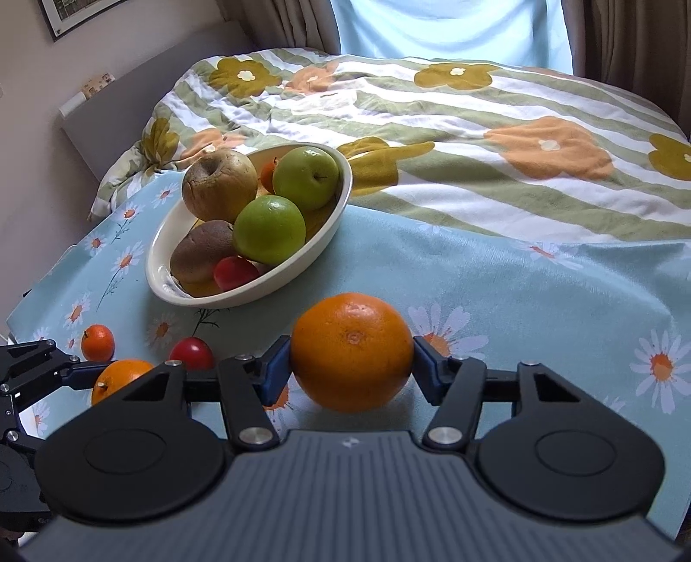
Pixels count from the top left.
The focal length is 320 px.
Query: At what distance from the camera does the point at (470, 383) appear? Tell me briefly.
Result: It's roughly 3.1 inches from the lens.
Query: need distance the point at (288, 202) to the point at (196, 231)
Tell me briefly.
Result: ~3.3 inches
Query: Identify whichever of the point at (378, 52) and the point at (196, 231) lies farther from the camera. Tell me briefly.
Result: The point at (378, 52) is further away.
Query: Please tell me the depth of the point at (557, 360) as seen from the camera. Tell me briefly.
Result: Roughly 5.8 inches.
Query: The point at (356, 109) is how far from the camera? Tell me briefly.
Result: It's about 33.4 inches away.
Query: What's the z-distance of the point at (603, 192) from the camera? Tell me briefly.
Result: Estimated at 16.7 inches.
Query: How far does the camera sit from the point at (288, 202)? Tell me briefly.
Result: The point at (288, 202) sits about 8.6 inches away.
